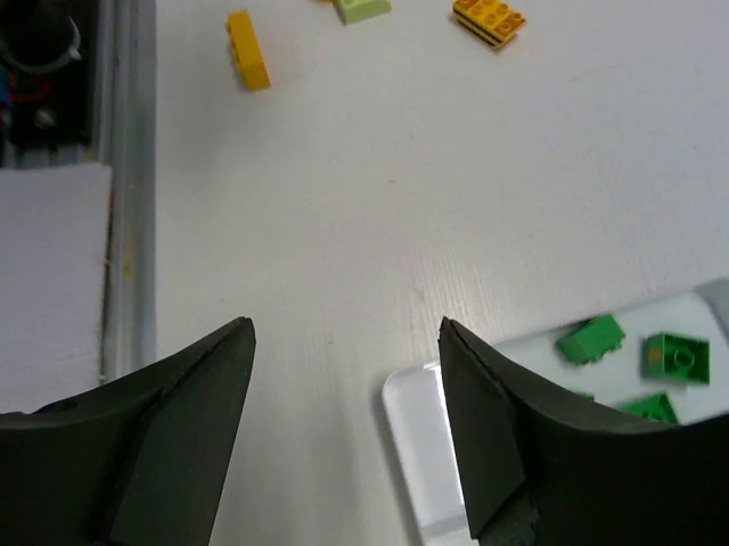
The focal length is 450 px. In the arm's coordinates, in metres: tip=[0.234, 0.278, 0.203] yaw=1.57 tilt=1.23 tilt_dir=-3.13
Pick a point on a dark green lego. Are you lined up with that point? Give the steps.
Dark green lego: pixel (674, 357)
Going straight down, the gripper lands at: (358, 388)
Error right in the picture ~ 0.219 m
Error up in the picture ~ 0.019 m
Picture right, in the arm's axes = (cos(yaw), sin(yaw)) = (cos(1.57), sin(1.57)) = (0.001, 1.000)
Picture up, in the arm's axes = (-sin(yaw), cos(yaw)) = (-1.000, 0.001)
Move = error right * picture right + error up * picture up = 0.219 * (0.001, 1.000) + 0.019 * (-1.000, 0.001) = (-0.019, 0.219) m
Goal = tip + move = (0.234, 0.278) + (-0.019, 0.219) = (0.215, 0.497) m
Distance to move = sqrt((-0.019)**2 + 0.219**2) = 0.220 m
Lined up (within 0.02 m)? 0.220 >= 0.02, so no
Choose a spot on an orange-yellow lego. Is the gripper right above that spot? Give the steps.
Orange-yellow lego: pixel (490, 19)
Going straight down, the gripper lands at: (358, 388)
Error right in the picture ~ 0.115 m
Error up in the picture ~ 0.324 m
Picture right, in the arm's axes = (cos(yaw), sin(yaw)) = (cos(1.57), sin(1.57)) = (0.001, 1.000)
Picture up, in the arm's axes = (-sin(yaw), cos(yaw)) = (-1.000, 0.001)
Move = error right * picture right + error up * picture up = 0.115 * (0.001, 1.000) + 0.324 * (-1.000, 0.001) = (-0.324, 0.115) m
Goal = tip + move = (0.234, 0.278) + (-0.324, 0.115) = (-0.090, 0.393) m
Distance to move = sqrt((-0.324)**2 + 0.115**2) = 0.344 m
Lined up (within 0.02 m)? 0.344 >= 0.02, so no
